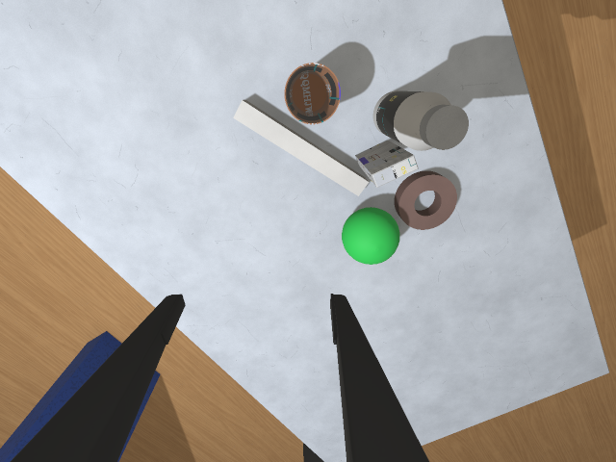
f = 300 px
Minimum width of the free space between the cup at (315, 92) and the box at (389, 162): 6cm
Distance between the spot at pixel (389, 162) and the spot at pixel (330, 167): 8cm
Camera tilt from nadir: 25°
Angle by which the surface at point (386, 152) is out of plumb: 0°
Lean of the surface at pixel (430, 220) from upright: 89°
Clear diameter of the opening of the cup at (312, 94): 5cm
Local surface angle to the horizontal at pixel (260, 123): 0°
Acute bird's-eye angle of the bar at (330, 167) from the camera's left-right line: 32°
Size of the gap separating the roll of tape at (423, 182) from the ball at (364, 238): 1cm
